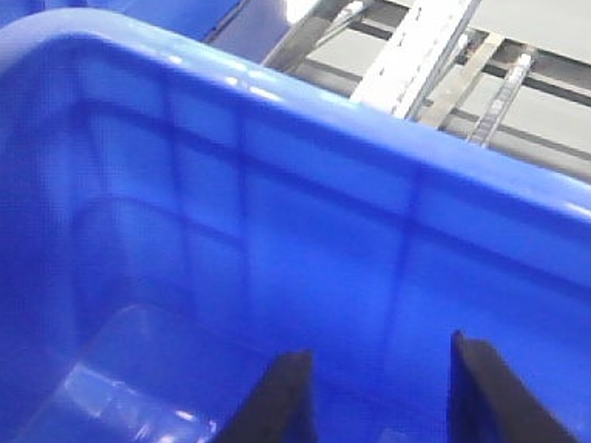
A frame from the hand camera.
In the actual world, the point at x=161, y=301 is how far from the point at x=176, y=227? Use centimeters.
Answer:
6.2
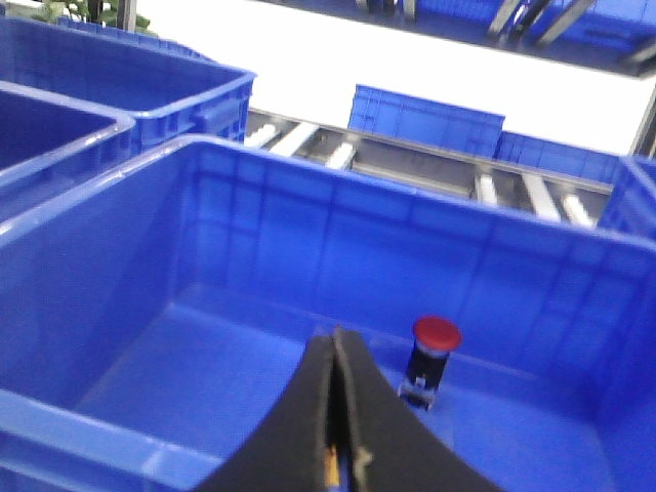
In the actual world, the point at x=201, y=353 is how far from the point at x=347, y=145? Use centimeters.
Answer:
75.5
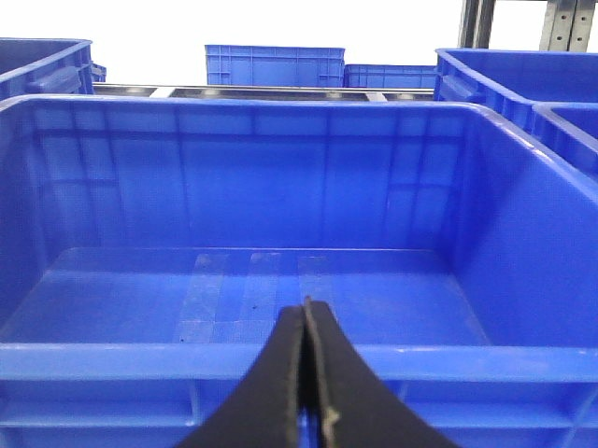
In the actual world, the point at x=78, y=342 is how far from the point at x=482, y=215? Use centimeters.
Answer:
35.0
